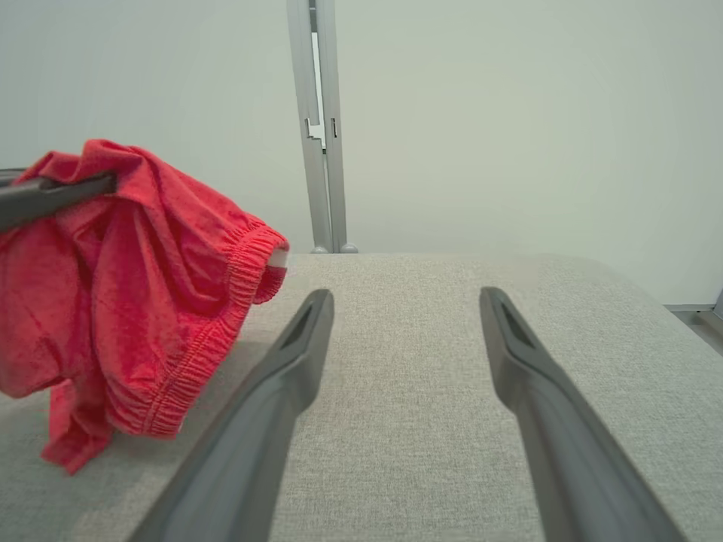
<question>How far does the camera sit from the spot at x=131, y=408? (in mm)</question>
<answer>190 mm</answer>
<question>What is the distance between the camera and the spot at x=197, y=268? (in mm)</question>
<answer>198 mm</answer>
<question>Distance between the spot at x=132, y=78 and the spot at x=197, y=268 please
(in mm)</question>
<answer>563 mm</answer>
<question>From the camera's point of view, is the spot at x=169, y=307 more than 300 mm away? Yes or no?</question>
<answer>no</answer>
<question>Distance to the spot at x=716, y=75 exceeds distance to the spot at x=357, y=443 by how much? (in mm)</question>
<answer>336 mm</answer>
